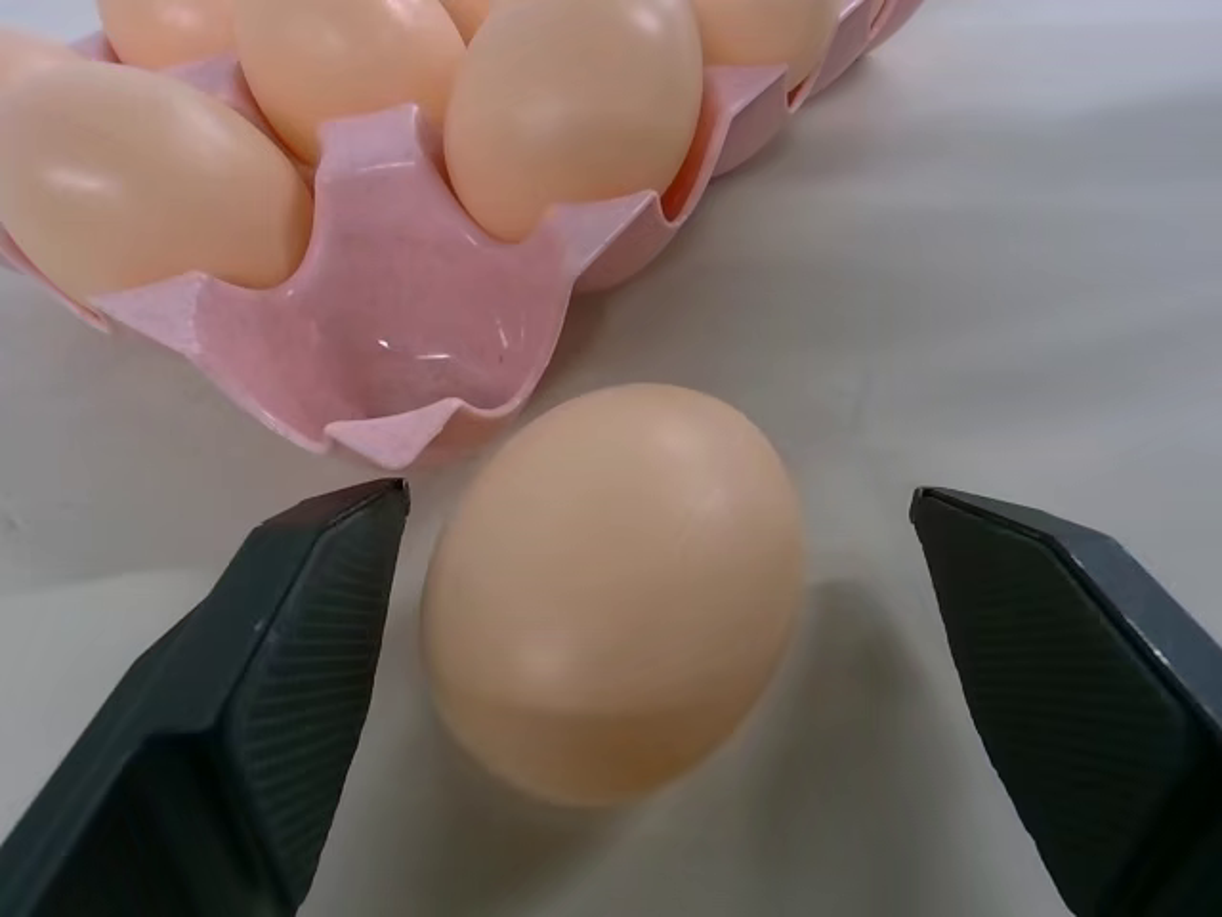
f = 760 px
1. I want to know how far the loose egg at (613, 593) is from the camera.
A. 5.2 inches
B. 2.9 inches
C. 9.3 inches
B
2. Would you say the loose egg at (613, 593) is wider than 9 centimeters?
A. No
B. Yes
A
